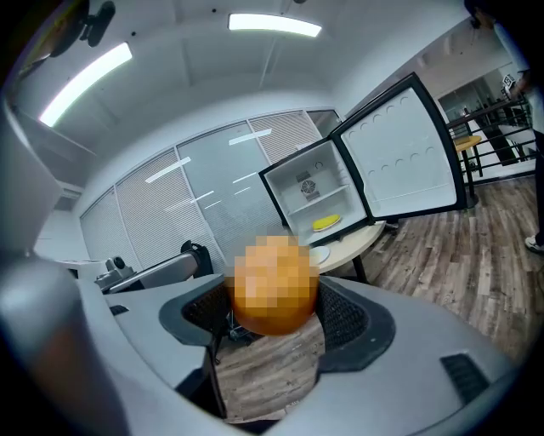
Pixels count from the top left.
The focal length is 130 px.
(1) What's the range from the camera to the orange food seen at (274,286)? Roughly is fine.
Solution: Approx. 0.07 m.
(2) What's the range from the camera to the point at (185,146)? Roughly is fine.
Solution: Approx. 1.45 m.
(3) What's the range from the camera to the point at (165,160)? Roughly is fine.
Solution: Approx. 1.38 m.
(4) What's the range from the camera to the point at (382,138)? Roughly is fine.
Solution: Approx. 0.34 m.
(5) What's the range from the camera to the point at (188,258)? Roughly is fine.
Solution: Approx. 0.12 m.
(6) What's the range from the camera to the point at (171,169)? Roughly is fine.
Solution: Approx. 1.39 m.
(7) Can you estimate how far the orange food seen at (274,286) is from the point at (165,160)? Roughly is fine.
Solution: Approx. 2.13 m.
